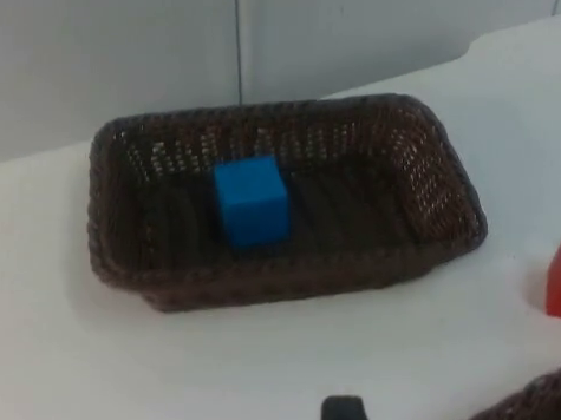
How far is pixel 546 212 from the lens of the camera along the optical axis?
0.644 metres

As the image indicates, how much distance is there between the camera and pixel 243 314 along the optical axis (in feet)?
1.846

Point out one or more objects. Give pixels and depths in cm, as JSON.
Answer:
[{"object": "blue cube", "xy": [252, 201], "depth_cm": 55.4}]

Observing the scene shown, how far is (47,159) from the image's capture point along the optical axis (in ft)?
2.256

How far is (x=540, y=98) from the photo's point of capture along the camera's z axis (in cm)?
76.1

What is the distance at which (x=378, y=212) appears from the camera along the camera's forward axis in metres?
0.624

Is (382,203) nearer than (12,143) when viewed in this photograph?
Yes

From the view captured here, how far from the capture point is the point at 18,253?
605 mm

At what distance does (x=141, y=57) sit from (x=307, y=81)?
0.622ft

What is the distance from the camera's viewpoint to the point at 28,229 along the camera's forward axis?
0.625 m

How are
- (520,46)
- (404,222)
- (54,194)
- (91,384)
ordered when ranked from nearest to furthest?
(91,384)
(404,222)
(54,194)
(520,46)

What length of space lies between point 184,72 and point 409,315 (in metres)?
0.321

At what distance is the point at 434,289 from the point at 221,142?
221mm

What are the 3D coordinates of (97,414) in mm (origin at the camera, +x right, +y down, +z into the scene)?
(-127, 143, 501)

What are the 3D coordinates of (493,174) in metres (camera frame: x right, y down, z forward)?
(0.198, -0.033, 0.680)

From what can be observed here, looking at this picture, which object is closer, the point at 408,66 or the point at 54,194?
the point at 54,194

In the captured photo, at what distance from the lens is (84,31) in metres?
0.632

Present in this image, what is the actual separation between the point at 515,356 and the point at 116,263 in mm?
301
